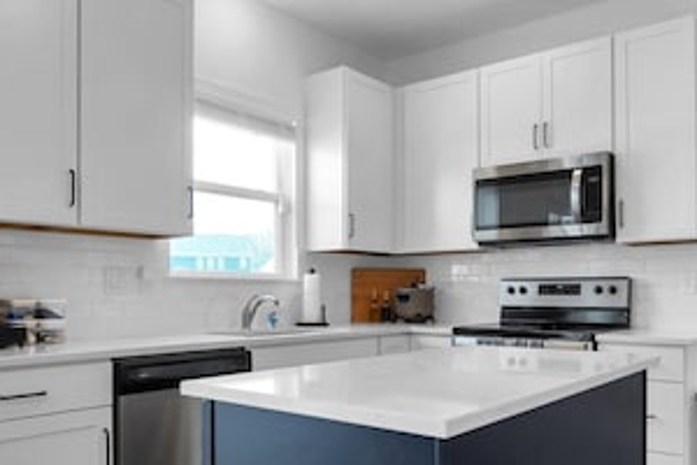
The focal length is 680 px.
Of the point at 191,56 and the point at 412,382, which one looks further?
the point at 191,56

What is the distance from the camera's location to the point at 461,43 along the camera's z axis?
4.63 m

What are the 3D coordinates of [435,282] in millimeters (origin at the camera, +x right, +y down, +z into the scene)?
(591, 356, 4600)

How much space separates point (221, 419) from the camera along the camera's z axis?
4.47 ft

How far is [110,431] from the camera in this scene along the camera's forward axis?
2.32 m

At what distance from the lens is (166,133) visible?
2973 mm

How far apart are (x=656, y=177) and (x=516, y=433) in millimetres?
2576

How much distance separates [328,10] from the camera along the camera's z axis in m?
4.13

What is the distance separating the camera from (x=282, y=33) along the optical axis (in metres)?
4.13

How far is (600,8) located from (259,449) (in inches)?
141

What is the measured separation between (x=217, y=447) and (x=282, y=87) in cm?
301

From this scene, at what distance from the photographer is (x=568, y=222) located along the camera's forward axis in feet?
11.8

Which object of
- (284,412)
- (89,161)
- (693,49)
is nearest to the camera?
(284,412)

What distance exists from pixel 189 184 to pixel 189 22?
2.31 feet

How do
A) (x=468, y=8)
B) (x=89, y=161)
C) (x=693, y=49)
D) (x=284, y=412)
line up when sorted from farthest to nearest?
(x=468, y=8) → (x=693, y=49) → (x=89, y=161) → (x=284, y=412)

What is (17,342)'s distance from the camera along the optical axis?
238cm

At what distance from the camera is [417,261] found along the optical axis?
4.71 meters

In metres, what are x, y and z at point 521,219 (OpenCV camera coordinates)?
(0.96, -0.05, 3.80)

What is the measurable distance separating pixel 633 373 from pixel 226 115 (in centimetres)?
263

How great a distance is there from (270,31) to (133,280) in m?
1.73

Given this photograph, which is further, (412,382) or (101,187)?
(101,187)

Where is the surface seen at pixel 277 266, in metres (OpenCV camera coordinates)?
(-0.42, 0.22, 4.04)

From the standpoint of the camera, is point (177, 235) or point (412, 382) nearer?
point (412, 382)
